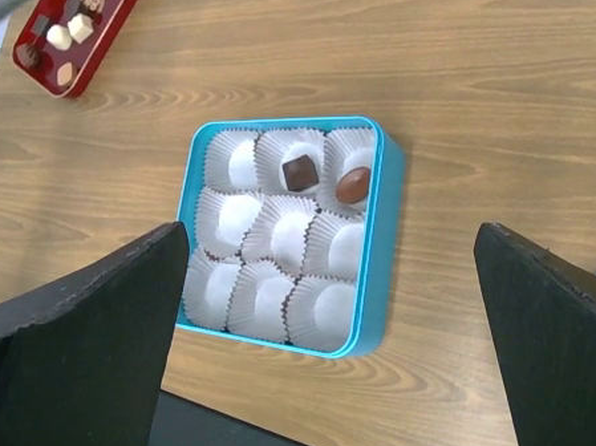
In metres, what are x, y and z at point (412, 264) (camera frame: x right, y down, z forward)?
(0.092, 0.034, 0.415)

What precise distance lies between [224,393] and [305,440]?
3.57 inches

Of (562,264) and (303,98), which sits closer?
(562,264)

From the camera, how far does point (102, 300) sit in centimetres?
10.7

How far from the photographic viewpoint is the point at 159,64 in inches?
24.00

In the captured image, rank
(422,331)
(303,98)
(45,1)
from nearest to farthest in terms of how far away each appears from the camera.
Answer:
(422,331) → (303,98) → (45,1)

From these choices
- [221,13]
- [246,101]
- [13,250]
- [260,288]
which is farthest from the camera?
[13,250]

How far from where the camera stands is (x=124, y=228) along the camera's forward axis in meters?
0.583

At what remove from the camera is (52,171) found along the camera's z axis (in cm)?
66.7

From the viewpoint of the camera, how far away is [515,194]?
38.6 centimetres

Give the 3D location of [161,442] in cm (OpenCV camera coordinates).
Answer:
(-12.9, 20.8, 49.8)

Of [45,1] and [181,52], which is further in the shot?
[45,1]

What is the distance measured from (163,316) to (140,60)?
1.829 ft

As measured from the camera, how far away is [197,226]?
49.3cm

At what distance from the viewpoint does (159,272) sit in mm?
137

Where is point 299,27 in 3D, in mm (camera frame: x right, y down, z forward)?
(2, -197, 520)

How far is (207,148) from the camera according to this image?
1.627 feet

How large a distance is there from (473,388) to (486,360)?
2.3 centimetres

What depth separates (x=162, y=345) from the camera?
5.47 inches

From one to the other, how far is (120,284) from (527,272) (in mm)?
88

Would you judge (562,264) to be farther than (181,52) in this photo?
No

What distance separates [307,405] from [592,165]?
11.51 inches

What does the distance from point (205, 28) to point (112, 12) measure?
166 millimetres
